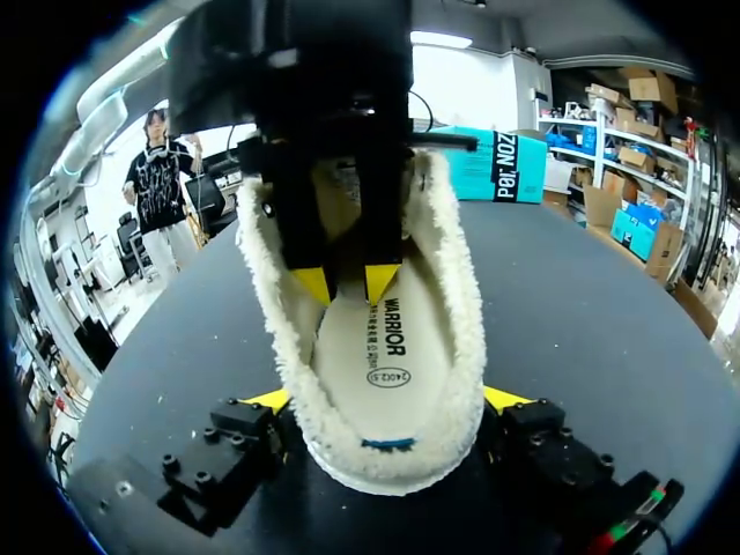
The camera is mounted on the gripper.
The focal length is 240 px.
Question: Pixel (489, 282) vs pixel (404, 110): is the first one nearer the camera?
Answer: Nope

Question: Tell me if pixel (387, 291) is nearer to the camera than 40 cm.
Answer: Yep

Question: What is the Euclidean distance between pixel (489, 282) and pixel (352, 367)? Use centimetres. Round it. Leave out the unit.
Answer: 14

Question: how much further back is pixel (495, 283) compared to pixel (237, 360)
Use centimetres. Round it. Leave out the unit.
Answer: 5

